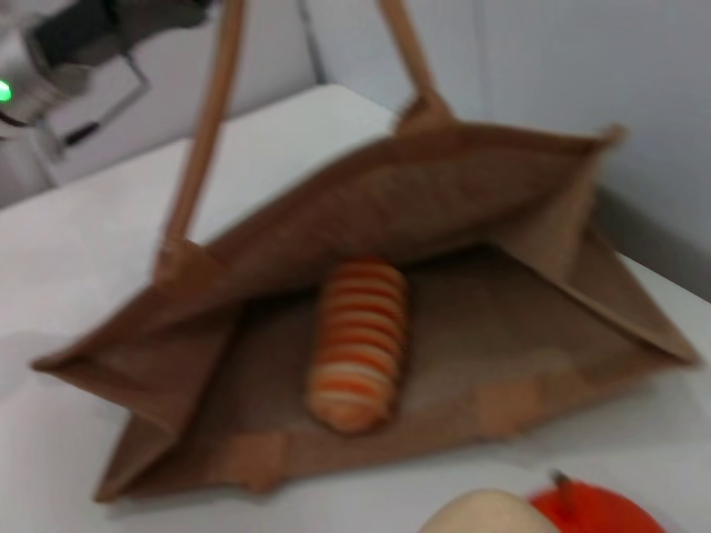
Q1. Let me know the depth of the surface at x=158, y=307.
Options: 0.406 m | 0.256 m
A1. 0.406 m

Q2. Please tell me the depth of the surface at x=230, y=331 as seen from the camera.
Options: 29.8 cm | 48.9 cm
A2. 48.9 cm

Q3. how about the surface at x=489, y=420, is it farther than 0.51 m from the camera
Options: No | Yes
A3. No

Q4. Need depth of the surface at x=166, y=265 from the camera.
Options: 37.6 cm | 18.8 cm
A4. 37.6 cm

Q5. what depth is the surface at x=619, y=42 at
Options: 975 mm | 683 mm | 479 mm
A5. 479 mm

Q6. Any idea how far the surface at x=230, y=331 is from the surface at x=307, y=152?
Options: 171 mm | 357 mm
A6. 357 mm

